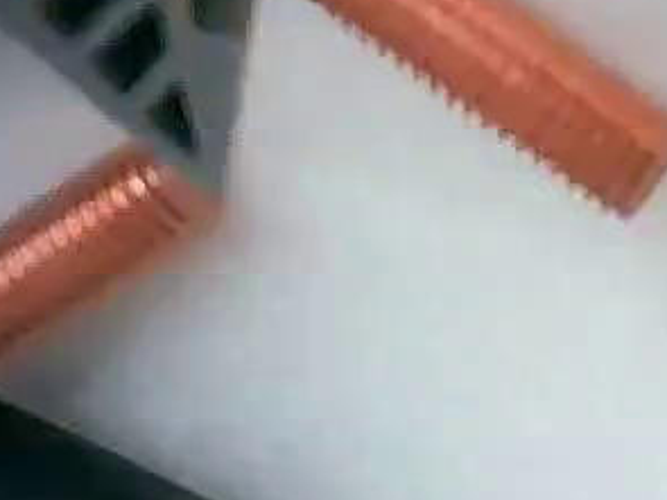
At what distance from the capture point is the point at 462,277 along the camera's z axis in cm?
17.4

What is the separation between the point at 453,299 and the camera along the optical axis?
0.173 metres

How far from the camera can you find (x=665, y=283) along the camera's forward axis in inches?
6.86

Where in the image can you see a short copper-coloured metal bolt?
[478,41]

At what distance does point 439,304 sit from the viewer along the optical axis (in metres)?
0.173
